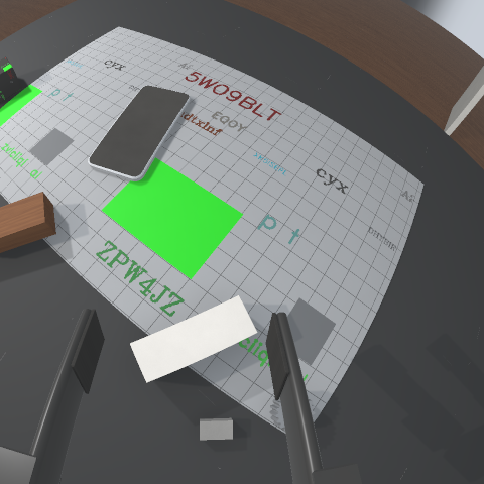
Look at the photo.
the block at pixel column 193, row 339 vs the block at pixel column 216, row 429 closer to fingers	block at pixel column 193, row 339
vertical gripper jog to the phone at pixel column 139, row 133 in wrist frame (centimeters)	3.7 up
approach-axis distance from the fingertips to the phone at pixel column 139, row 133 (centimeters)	28.2
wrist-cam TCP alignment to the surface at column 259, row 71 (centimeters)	9.8 to the right, then 11.9 up
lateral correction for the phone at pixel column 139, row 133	left
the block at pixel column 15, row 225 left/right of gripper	left
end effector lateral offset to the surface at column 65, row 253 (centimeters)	14.2 to the left
